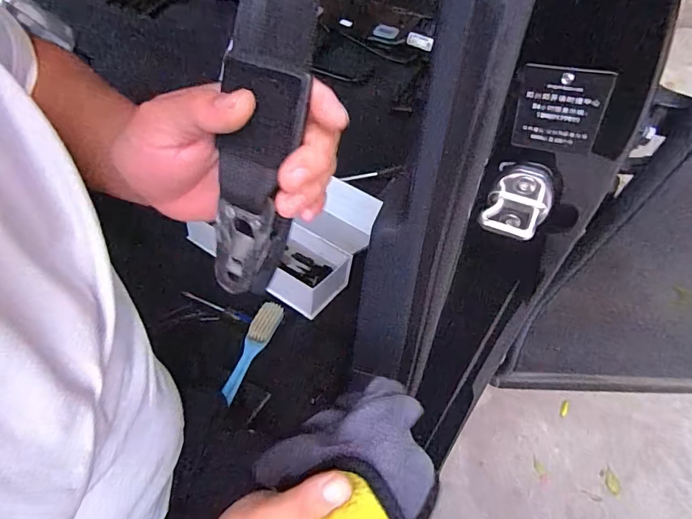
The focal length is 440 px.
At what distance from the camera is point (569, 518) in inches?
39.96

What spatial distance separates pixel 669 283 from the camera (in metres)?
0.600

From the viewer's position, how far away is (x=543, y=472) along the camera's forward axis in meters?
1.048

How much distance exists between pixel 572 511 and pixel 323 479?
3.373ft

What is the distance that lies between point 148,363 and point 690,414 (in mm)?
1344

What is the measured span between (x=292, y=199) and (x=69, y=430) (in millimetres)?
194

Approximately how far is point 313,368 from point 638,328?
1.578 ft

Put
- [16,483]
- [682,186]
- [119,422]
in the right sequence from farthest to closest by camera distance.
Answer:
1. [682,186]
2. [119,422]
3. [16,483]

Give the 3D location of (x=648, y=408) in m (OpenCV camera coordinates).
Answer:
(0.800, 0.395, 1.147)

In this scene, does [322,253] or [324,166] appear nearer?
[324,166]

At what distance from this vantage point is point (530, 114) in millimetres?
280

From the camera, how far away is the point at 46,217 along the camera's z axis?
0.888 ft

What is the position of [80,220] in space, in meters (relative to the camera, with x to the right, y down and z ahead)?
(-0.173, -0.026, 0.293)

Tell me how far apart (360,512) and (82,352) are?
0.200m

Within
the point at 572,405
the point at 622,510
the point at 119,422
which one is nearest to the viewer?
the point at 119,422

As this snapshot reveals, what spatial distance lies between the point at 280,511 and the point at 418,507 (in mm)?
88

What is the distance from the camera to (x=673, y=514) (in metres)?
1.010

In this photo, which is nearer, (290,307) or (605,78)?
(605,78)

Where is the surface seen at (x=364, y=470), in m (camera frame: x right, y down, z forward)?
(0.012, 0.133, 0.278)

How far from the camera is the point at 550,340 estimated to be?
0.632 metres

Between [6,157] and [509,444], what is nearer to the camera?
[6,157]

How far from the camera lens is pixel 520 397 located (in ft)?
3.808

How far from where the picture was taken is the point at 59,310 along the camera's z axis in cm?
27.0
